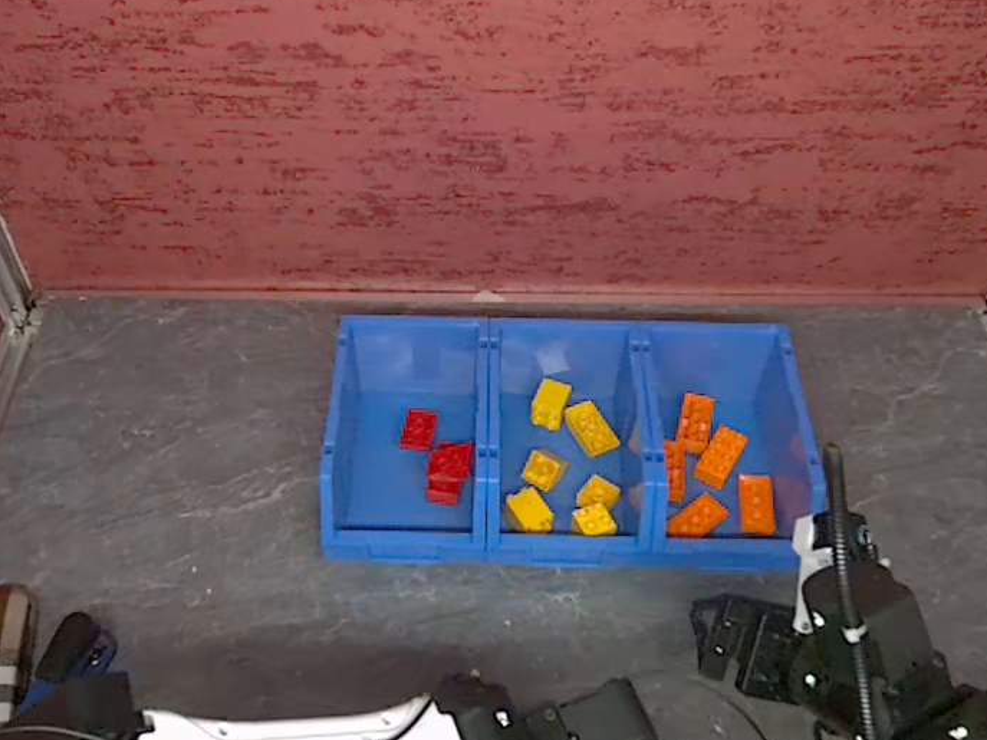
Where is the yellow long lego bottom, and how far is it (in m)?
(591, 428), 1.099 m
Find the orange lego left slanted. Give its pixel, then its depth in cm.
(704, 515), 104.1 cm
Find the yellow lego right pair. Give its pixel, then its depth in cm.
(540, 469), 106.9 cm
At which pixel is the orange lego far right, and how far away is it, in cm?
(696, 420), 110.6 cm
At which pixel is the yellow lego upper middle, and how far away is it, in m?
(550, 397), 1.121 m
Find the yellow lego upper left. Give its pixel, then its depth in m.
(530, 516), 1.012 m
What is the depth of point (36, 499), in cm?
106.3
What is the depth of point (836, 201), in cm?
115.3
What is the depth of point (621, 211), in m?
1.164
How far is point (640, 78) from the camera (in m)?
1.031
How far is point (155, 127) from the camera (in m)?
1.085
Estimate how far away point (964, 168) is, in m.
1.120
